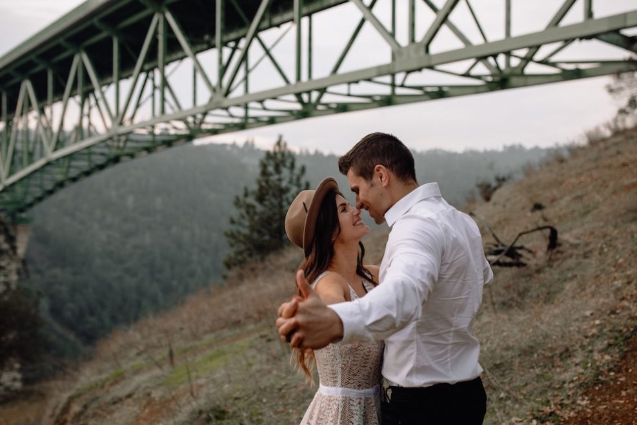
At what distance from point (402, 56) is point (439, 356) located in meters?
5.89

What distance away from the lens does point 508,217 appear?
11320 mm

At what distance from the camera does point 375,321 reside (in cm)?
148

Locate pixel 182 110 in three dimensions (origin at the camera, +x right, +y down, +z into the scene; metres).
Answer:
(-2.76, -2.06, 11.61)

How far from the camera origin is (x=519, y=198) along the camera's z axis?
12883 millimetres

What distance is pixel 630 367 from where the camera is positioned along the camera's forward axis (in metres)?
4.23

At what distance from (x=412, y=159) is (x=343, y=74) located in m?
6.22

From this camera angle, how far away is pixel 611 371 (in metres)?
4.28

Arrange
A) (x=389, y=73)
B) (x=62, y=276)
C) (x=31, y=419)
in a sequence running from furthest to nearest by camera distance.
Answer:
(x=62, y=276) > (x=31, y=419) > (x=389, y=73)

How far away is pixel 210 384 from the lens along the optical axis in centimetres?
779

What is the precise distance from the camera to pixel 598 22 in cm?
543

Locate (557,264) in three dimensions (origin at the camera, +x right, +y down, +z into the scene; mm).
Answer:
(2860, 622, 6863)

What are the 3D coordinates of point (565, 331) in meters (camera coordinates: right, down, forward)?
(2.18, 1.05, 5.05)

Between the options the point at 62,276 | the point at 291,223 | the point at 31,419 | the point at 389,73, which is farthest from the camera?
the point at 62,276

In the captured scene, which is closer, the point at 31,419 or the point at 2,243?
the point at 31,419

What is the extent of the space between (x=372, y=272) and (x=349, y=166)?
91cm

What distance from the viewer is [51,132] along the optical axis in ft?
60.5

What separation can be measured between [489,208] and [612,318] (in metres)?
8.82

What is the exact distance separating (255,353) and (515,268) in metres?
3.88

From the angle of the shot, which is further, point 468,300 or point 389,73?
point 389,73

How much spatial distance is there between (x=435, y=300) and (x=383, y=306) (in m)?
0.53

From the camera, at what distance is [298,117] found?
32.8 feet

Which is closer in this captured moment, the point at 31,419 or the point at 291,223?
the point at 291,223
